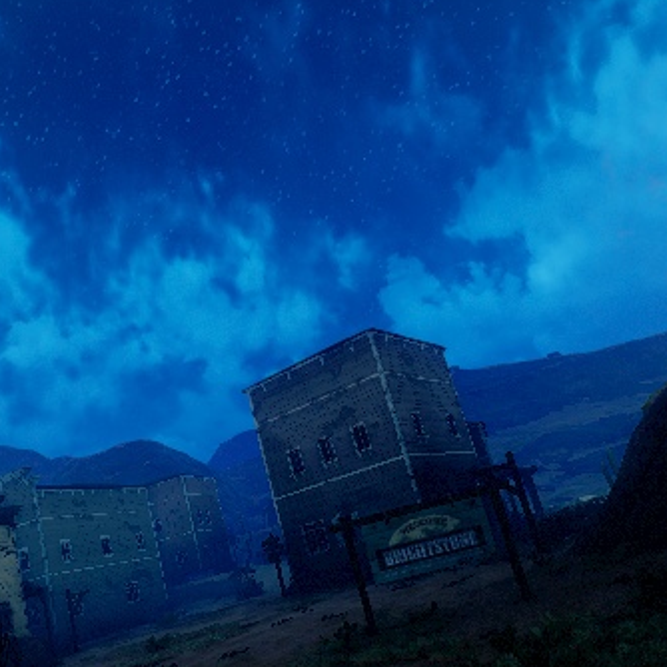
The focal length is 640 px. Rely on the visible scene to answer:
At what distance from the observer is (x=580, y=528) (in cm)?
2323

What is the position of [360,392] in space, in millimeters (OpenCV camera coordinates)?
(1191, 3057, 30356)

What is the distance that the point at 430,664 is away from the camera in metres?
8.15

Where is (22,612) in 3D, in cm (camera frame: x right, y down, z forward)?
(-1580, 1431, 2984)

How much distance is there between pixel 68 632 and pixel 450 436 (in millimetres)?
29628

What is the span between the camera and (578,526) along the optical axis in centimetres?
2317

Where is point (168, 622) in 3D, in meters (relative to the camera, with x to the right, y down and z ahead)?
(-9.93, 17.58, 35.97)

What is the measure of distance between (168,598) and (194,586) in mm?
2685

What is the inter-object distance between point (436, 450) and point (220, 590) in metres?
33.5

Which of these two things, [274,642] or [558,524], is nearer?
[274,642]

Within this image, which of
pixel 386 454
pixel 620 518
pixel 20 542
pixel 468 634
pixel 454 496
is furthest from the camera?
pixel 20 542

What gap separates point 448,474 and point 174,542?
1822 inches

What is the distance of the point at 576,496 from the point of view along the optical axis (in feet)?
237

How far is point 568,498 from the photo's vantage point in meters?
72.1

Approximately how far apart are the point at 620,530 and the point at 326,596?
48.9ft

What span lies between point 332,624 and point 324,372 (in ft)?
56.3

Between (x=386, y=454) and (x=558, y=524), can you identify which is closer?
(x=558, y=524)

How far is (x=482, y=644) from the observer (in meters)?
8.64

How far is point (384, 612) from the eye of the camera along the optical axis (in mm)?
15005

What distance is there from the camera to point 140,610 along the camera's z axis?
1873 inches

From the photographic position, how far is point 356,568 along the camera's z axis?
11.9 meters

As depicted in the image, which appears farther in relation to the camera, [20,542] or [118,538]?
[118,538]

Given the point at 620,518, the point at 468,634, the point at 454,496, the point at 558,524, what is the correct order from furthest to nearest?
the point at 558,524, the point at 620,518, the point at 454,496, the point at 468,634
